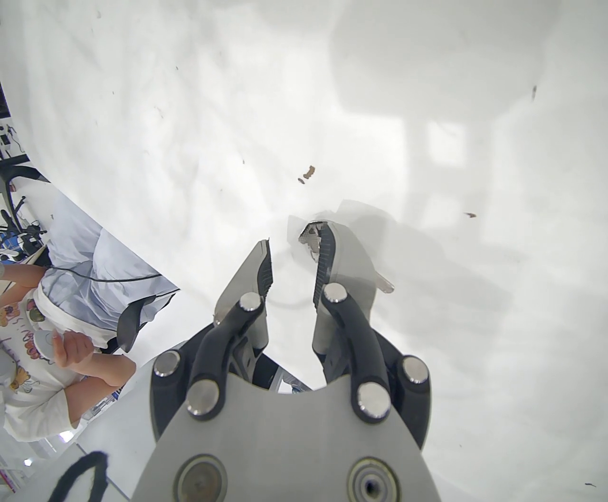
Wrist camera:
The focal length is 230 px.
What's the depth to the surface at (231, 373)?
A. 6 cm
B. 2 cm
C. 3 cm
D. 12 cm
A. 6 cm
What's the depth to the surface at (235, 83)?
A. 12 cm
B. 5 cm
A. 12 cm
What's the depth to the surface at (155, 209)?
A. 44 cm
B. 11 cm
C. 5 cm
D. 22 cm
D. 22 cm
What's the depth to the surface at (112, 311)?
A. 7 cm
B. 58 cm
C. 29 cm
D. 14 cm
B. 58 cm
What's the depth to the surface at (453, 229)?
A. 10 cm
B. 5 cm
A. 10 cm
